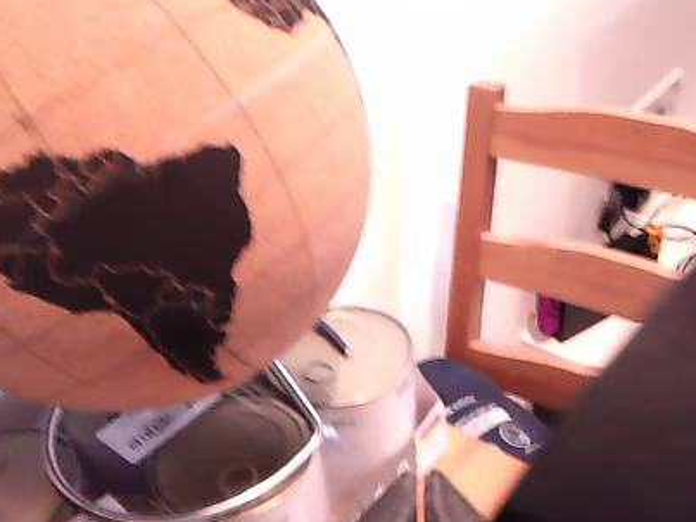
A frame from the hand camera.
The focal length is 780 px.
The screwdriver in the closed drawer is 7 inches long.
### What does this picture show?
A tan globe with black landmasses sits in front of some metal tins, with a wooden chair and a white wall behind.

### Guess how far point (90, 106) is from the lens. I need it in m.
0.29

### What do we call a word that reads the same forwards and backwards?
It is called a palindrome.

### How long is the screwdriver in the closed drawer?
7 inches

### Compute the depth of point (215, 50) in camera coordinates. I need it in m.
0.30

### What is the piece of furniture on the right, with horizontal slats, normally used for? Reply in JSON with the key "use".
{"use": "sitting on"}

